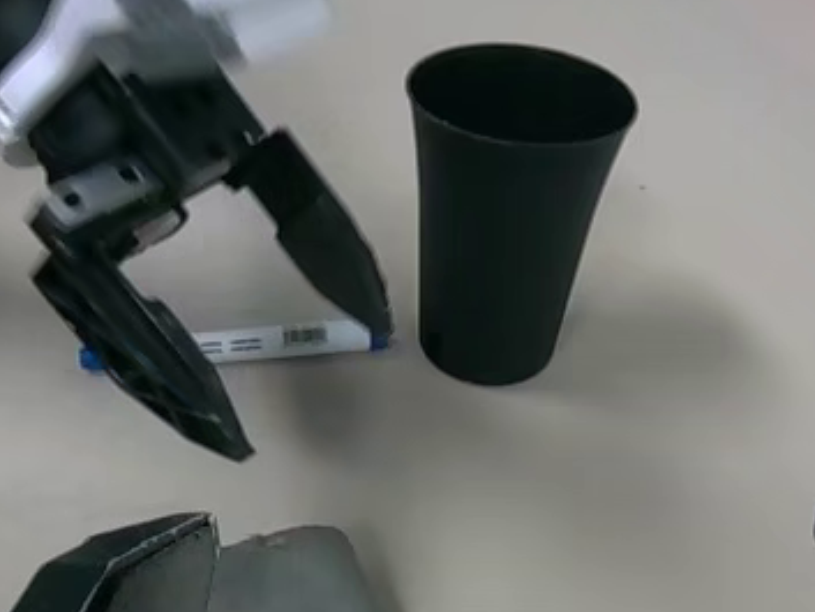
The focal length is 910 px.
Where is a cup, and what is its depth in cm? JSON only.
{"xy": [559, 102], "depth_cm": 33.9}
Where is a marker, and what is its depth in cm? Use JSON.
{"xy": [324, 338], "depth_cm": 37.5}
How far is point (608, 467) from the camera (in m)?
0.341
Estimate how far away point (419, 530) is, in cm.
31.5
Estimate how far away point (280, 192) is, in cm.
29.0
